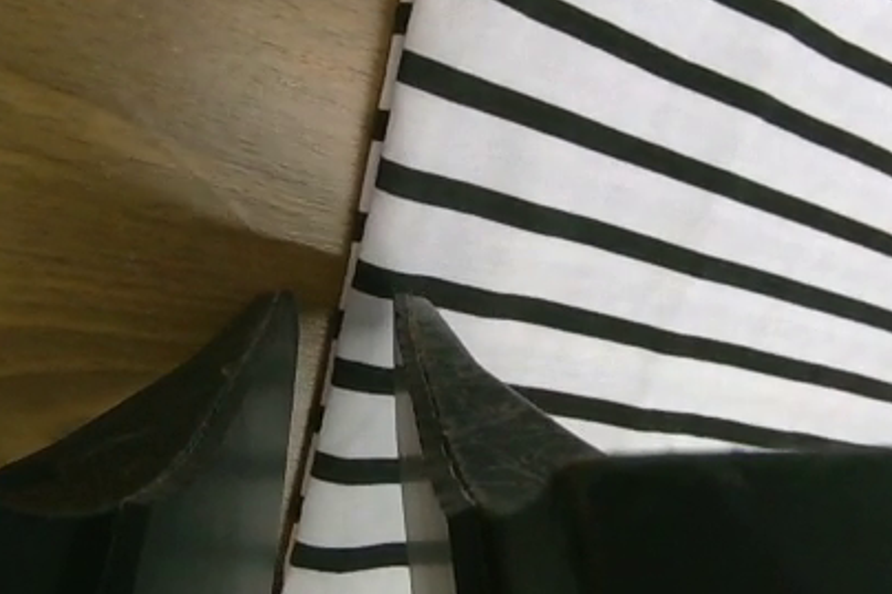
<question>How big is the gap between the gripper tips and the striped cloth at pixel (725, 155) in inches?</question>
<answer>3.7 in.</answer>
